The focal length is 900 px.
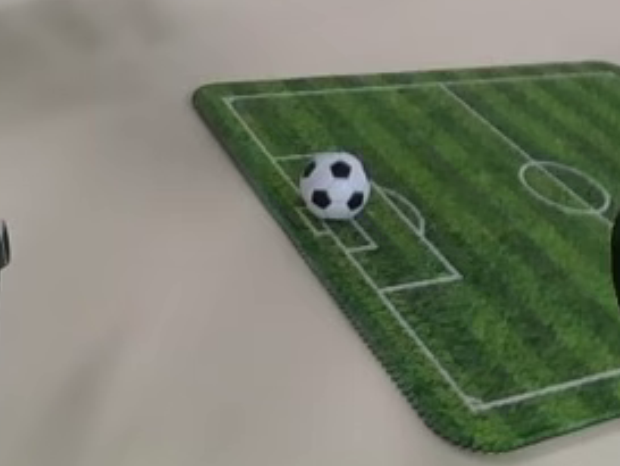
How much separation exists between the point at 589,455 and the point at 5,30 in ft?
0.94

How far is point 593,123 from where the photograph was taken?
0.39 metres

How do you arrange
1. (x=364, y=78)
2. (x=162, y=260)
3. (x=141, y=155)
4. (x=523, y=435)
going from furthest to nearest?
(x=364, y=78) > (x=141, y=155) > (x=162, y=260) > (x=523, y=435)

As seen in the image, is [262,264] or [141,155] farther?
[141,155]

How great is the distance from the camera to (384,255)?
284 millimetres

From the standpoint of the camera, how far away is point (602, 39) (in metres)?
0.49

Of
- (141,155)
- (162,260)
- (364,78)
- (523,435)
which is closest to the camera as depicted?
(523,435)

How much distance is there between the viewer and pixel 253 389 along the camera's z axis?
0.23 meters

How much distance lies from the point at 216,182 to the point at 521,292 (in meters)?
0.11

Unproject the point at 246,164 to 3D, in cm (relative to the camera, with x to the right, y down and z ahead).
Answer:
(-2.3, -2.4, 31.7)

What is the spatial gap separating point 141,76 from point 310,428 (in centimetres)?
19.4

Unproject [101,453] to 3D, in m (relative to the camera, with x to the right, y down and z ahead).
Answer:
(-0.047, 0.050, 0.204)

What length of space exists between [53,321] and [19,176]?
74 mm

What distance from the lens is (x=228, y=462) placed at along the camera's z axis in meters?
0.21

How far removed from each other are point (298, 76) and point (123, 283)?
0.536ft

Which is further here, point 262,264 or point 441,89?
point 441,89

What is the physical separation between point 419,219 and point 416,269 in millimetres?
30

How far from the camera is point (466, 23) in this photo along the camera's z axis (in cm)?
47.7

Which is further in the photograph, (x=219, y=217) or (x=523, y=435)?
(x=219, y=217)

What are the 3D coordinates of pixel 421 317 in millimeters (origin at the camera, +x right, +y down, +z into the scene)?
(32, 24, 261)

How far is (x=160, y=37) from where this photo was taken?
1.311ft

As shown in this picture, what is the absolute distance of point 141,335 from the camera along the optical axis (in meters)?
0.24

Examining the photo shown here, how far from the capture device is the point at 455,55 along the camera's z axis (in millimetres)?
436
